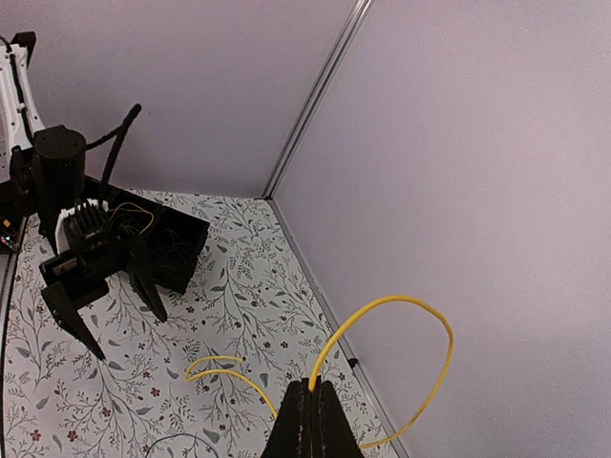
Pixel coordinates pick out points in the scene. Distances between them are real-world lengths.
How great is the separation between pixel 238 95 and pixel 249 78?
5.7 centimetres

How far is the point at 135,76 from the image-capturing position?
26.10 inches

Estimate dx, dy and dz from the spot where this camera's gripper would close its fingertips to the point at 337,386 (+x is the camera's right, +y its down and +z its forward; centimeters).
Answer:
(6.4, 28.9, 54.1)

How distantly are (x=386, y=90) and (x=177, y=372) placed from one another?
0.732 m

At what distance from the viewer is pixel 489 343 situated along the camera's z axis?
1.534ft

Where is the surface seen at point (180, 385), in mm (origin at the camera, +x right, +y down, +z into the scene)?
(-222, 279, 499)

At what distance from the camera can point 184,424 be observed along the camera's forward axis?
1.471 ft

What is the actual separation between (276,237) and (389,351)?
45.4 centimetres

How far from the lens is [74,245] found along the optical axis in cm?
25.3

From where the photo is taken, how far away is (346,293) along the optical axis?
0.776m

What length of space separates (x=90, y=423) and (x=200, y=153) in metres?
0.743

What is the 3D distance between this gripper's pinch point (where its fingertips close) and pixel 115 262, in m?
0.282

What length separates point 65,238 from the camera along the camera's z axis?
0.264 metres

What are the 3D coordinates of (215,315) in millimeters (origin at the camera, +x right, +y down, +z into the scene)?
(-191, 185, 646)

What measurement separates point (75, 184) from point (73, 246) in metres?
0.068

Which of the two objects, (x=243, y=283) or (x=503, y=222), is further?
(x=243, y=283)

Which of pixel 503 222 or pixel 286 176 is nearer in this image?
pixel 503 222

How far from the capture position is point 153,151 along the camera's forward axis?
824 mm

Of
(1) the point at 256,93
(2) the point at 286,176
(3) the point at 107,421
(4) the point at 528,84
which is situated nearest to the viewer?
(3) the point at 107,421

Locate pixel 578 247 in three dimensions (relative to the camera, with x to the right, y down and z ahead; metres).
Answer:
(0.396, 0.030, 0.360)

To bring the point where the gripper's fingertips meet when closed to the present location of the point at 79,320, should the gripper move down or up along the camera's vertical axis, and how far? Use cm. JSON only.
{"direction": "down", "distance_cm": 2.9}

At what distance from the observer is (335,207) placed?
0.825m

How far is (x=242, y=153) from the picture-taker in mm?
958

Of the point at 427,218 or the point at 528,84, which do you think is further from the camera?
the point at 427,218

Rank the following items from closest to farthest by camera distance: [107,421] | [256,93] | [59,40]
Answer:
[107,421] → [59,40] → [256,93]

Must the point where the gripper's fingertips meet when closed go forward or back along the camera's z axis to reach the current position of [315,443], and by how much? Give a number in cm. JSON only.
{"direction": "back", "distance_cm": 2.8}

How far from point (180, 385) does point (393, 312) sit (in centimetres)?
44.4
